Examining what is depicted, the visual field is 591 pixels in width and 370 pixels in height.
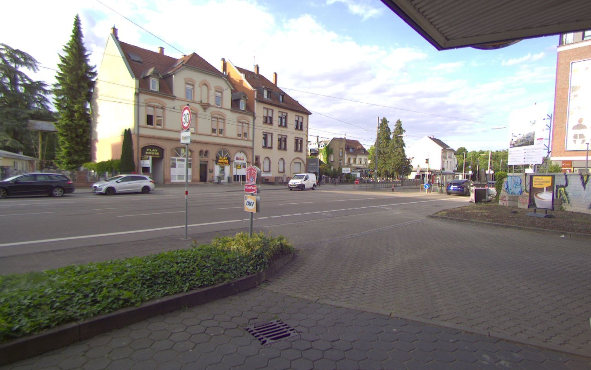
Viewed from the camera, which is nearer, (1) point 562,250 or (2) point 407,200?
(1) point 562,250

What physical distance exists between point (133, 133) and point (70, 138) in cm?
1313

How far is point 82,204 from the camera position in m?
14.7

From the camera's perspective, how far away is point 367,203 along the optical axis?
65.3 feet

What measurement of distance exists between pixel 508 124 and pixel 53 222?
22.7 m

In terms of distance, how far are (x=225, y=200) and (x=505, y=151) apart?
16.8 m

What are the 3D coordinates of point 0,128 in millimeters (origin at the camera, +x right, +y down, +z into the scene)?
(-51722, -9501, 56409)

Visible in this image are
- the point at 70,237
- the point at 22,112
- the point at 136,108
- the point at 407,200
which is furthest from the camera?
the point at 22,112

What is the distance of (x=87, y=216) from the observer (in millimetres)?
11471

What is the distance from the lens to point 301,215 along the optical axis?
13899mm

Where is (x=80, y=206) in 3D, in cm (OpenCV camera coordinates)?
(-944, 91, 1406)

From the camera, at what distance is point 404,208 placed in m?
17.5

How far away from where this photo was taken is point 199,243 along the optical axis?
766 centimetres

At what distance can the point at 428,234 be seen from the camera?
933 cm

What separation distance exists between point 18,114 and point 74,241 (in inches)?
2790

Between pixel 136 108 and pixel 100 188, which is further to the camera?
pixel 136 108

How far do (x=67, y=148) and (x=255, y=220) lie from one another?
38.4 meters

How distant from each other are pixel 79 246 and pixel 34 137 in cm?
7223

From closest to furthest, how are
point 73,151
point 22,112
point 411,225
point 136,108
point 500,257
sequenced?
1. point 500,257
2. point 411,225
3. point 136,108
4. point 73,151
5. point 22,112

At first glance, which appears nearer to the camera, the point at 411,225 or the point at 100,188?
the point at 411,225

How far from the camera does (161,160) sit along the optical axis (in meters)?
35.2

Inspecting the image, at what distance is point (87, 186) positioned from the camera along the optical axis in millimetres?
26632

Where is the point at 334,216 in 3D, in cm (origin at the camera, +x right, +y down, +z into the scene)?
(169, 129, 1379)
